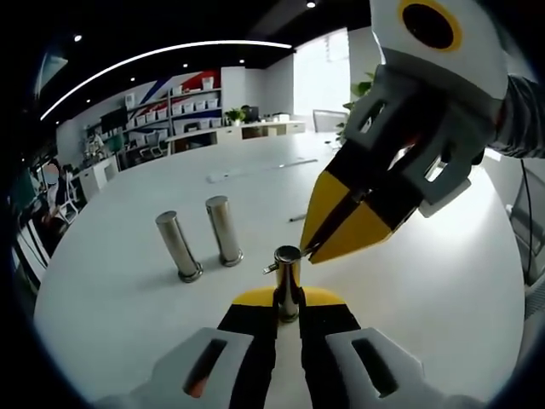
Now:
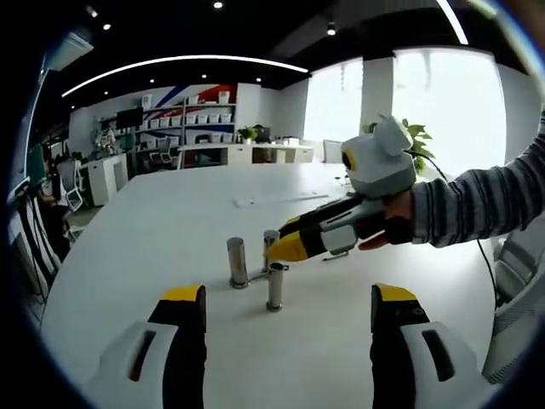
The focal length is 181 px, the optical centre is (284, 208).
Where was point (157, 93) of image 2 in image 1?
[140, 90]
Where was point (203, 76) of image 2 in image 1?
[185, 65]
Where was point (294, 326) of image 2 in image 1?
hidden
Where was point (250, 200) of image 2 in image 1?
[225, 173]
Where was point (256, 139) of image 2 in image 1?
[245, 119]
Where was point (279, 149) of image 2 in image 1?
[270, 126]
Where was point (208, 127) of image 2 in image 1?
[195, 115]
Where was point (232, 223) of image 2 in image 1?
[199, 200]
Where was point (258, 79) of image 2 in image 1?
[241, 61]
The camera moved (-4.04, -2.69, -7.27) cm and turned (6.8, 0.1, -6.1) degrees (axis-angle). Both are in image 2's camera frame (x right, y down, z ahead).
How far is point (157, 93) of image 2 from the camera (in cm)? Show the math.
Match in image 1: (140, 90)
Lens distortion: too large to triangulate
Estimated depth ≈ 352.6 cm
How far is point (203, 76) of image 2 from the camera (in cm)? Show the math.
Match in image 1: (185, 65)
Lens distortion: too large to triangulate
Estimated depth ≈ 382.1 cm
